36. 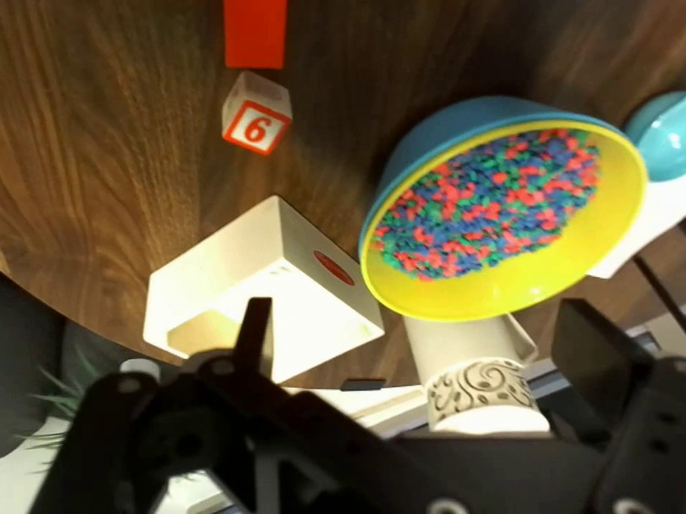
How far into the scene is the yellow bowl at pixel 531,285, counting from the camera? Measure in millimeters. 402 mm.
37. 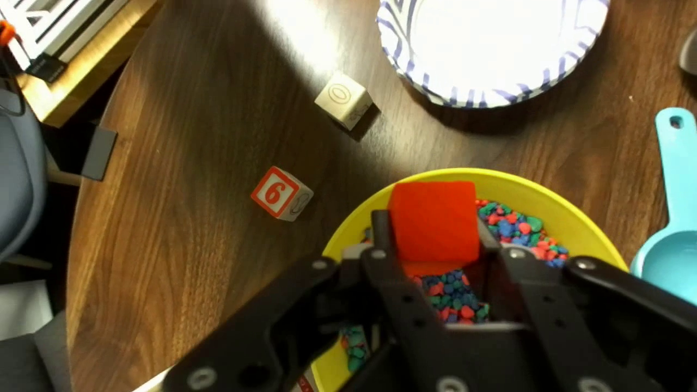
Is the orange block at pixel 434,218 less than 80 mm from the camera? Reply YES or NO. NO.
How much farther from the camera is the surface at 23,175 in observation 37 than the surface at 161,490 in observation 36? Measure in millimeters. 1145 mm.
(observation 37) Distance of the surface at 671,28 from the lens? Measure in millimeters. 275 mm.
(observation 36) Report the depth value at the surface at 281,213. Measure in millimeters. 366 mm.
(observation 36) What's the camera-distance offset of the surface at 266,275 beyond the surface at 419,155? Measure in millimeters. 56 mm.
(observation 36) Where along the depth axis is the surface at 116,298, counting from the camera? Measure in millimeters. 438 mm.
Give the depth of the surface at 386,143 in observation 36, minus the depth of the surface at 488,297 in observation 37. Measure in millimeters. 210 mm.
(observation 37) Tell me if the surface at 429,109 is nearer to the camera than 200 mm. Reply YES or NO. NO.
